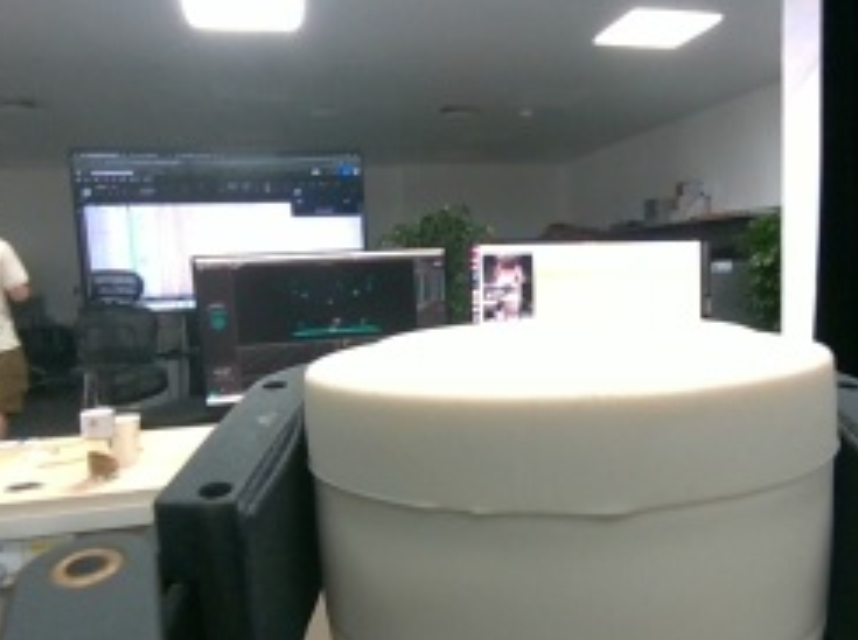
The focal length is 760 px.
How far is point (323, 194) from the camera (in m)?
5.30
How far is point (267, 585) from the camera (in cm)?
7.6
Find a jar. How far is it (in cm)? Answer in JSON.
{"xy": [565, 519], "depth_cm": 6.4}
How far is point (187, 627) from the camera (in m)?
0.07
